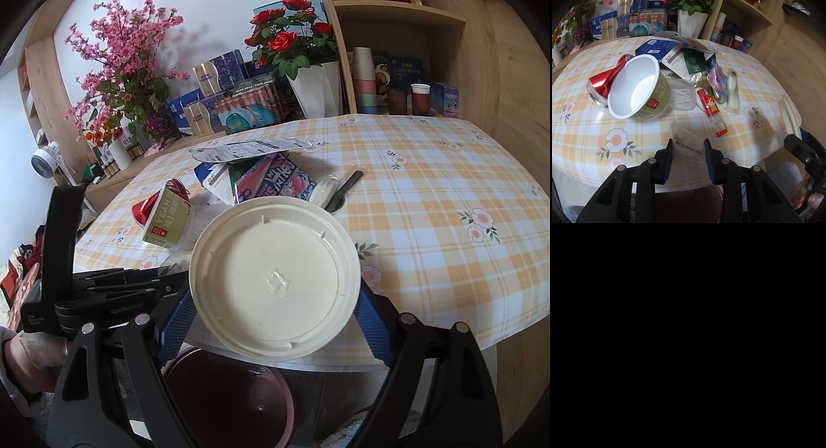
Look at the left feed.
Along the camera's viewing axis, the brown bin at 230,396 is 40.2 centimetres out.
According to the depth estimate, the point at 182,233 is 25.3 centimetres from the camera.
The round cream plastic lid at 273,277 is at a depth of 11.1 centimetres.
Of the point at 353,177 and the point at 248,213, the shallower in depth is the point at 248,213.
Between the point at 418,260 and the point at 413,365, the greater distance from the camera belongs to the point at 418,260.
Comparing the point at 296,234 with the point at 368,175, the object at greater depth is the point at 368,175.
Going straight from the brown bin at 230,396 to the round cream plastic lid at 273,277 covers 52.8 centimetres.
